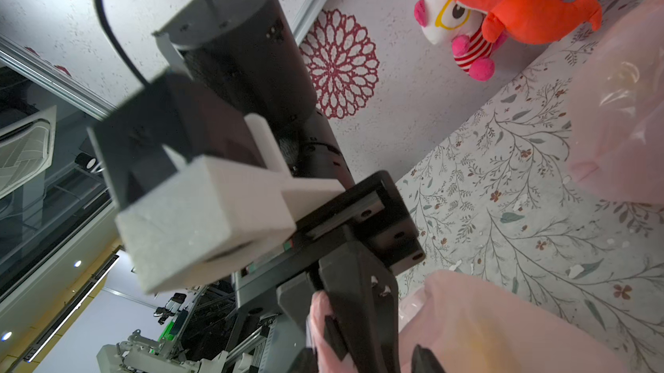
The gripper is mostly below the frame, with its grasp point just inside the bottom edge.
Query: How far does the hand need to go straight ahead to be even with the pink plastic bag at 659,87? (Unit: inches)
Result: 6.5 in
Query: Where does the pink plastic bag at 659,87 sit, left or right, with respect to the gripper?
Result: right
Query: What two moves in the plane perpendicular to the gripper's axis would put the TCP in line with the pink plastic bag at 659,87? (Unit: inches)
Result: right: 9.0 in, up: 3.1 in
